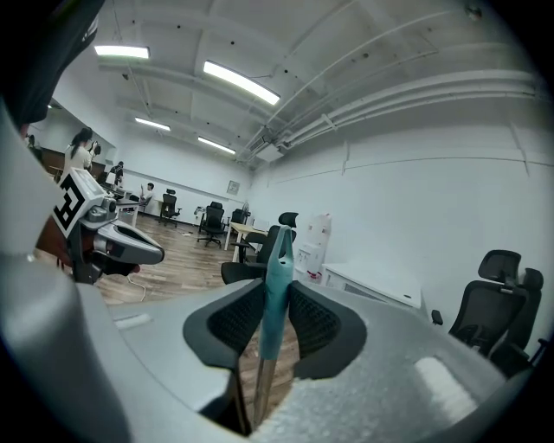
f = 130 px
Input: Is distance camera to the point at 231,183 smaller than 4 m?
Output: no
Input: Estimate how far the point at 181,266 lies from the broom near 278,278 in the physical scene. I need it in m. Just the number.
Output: 2.23
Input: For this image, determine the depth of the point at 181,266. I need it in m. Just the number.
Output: 1.64
